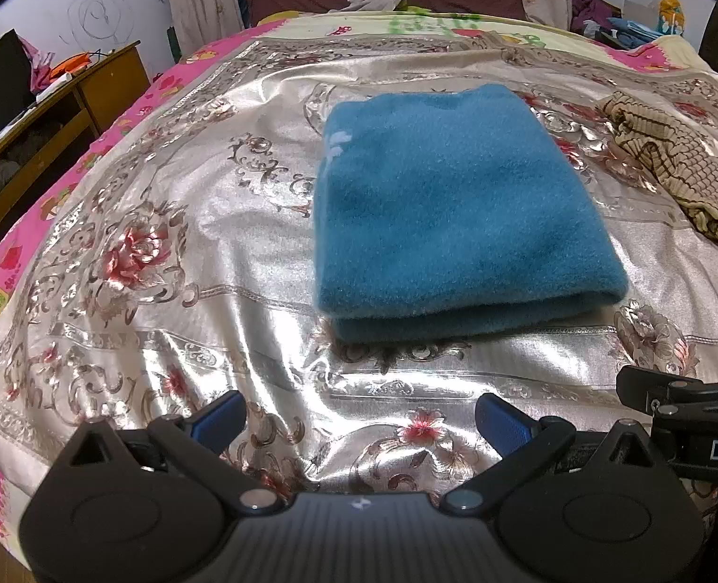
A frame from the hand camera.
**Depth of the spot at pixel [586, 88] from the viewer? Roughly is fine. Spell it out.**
fifty-one centimetres

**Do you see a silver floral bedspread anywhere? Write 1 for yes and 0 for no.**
1

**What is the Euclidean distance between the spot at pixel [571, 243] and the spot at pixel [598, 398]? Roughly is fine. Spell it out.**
ten centimetres

